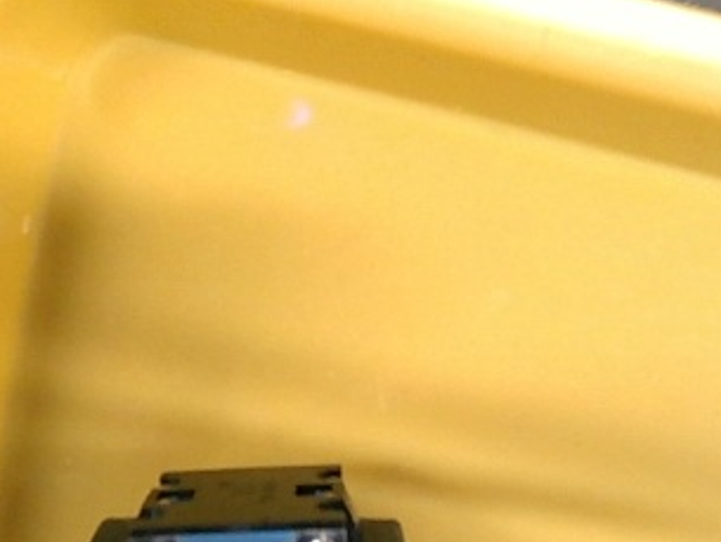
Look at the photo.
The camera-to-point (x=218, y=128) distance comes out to 6.6 inches.
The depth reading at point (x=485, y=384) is 7.1 inches.
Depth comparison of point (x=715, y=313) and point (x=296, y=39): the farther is point (x=715, y=313).
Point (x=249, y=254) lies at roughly 6.8 inches from the camera.
